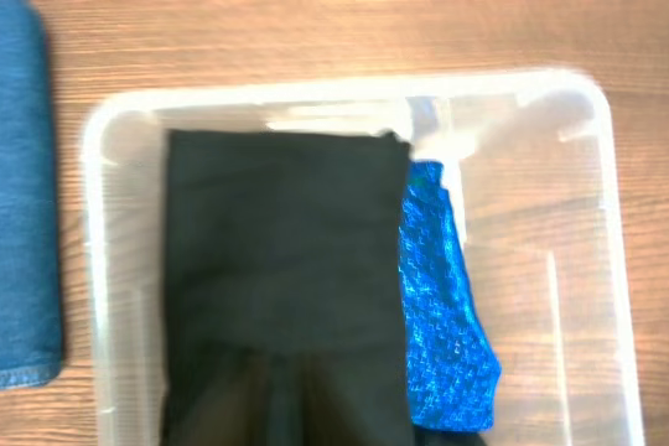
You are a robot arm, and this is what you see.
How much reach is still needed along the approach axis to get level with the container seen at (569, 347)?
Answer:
About 19.6 cm.
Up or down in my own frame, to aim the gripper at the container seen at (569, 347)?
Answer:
Down.
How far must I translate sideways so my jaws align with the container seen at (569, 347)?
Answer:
Right by 25.6 cm.
